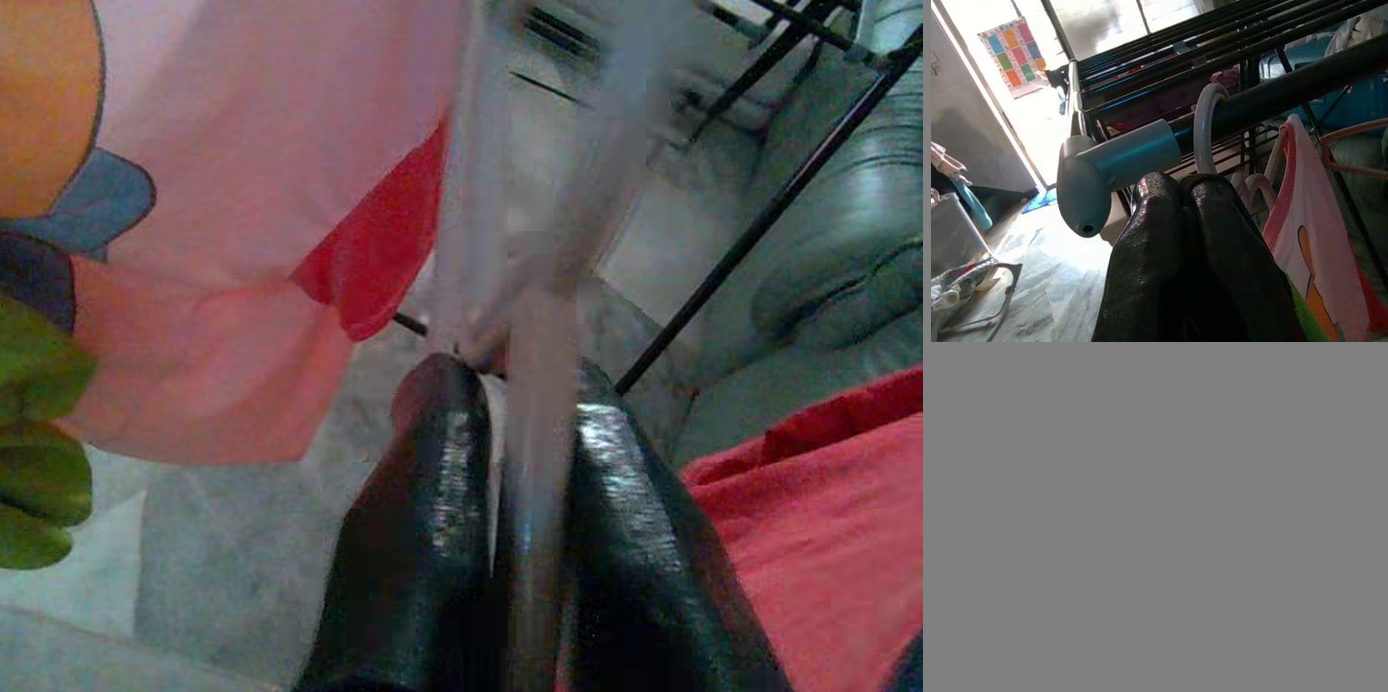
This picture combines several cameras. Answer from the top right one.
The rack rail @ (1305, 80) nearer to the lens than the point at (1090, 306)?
Yep.

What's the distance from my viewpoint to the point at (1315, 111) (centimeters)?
97.7

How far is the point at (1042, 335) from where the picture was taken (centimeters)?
114.8

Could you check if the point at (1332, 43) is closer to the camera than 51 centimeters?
Nope.

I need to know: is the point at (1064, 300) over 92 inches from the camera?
Nope.

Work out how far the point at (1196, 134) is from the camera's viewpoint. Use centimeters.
14.2

